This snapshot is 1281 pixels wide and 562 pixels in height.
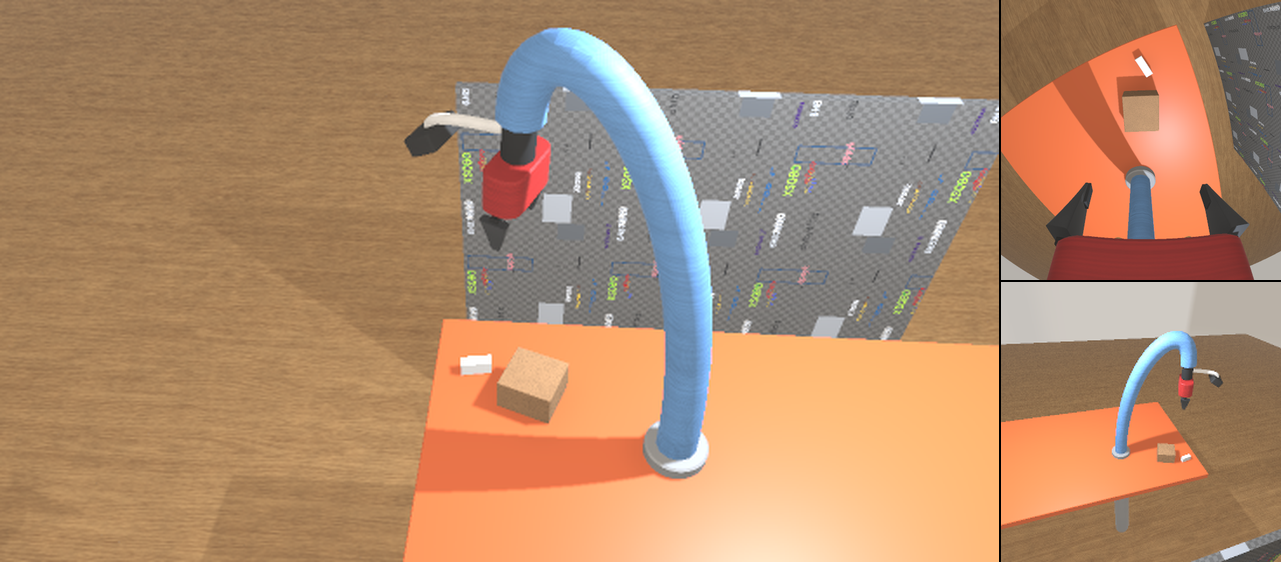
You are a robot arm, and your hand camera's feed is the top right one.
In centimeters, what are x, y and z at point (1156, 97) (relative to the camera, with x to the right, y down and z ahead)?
(3.4, -8.9, 36.5)

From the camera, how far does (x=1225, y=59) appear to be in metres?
0.893

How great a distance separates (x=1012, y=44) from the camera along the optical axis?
92.1cm

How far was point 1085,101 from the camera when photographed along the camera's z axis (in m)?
0.421

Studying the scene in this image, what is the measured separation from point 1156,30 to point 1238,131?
866 millimetres

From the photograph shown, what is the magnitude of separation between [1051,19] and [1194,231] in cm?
144.4

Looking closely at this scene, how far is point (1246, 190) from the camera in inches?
62.75

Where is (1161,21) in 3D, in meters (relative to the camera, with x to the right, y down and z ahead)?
(0.128, -0.716, 0.921)

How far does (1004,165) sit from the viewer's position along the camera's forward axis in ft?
4.656

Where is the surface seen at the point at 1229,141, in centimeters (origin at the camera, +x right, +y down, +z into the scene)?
(70.9, 1.2, 131.9)

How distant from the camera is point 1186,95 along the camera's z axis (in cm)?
41.8

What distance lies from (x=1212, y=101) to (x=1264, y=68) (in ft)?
1.980

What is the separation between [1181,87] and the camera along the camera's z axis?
1.342 ft

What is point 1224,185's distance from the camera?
5.074ft

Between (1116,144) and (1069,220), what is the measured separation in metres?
0.395

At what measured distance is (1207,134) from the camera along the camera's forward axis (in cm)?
46.9

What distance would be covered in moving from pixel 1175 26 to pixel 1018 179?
1.878 m
